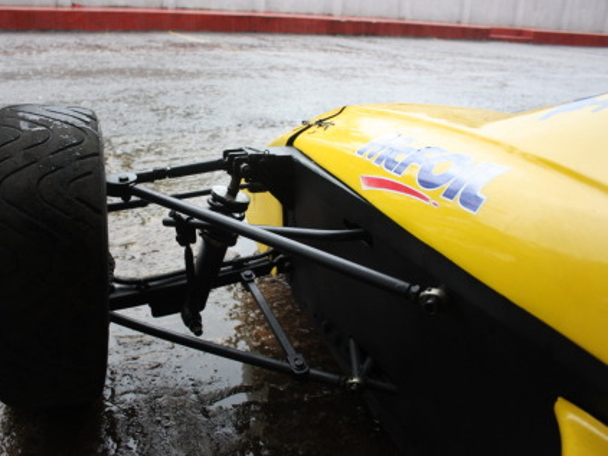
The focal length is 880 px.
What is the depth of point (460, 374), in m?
1.338
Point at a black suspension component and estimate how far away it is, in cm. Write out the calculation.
Location: (213, 249)
Edges: (189, 328), (238, 167)
Size in the image = √((238 - 189)² + (328 - 167)²) = 168 px
True size ≈ 31.2 cm
Distance from the camera = focal length · true size / size in the image = 880 · 31.2 / 168 = 163.4 cm
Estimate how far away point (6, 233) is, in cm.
132.8
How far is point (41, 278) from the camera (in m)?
1.344
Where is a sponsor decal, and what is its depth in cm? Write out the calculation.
Location: (428, 171)
Edges: (356, 154), (507, 170)
Size in the image = √((507 - 356)² + (170 - 154)²) = 152 px
True size ≈ 24.5 cm
Distance from the camera = focal length · true size / size in the image = 880 · 24.5 / 152 = 141.8 cm
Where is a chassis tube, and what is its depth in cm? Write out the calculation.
Location: (281, 242)
Edges: (126, 187), (417, 294)
Size in the image = √((417 - 126)² + (294 - 187)²) = 310 px
True size ≈ 49.2 cm
Distance from the camera = focal length · true size / size in the image = 880 · 49.2 / 310 = 139.7 cm
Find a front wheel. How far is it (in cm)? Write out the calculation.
Location: (43, 255)
Edges: (41, 105), (46, 404)
Size in the image = √((46 - 41)² + (404 - 105)²) = 299 px
True size ≈ 46.5 cm
Distance from the camera = focal length · true size / size in the image = 880 · 46.5 / 299 = 136.9 cm
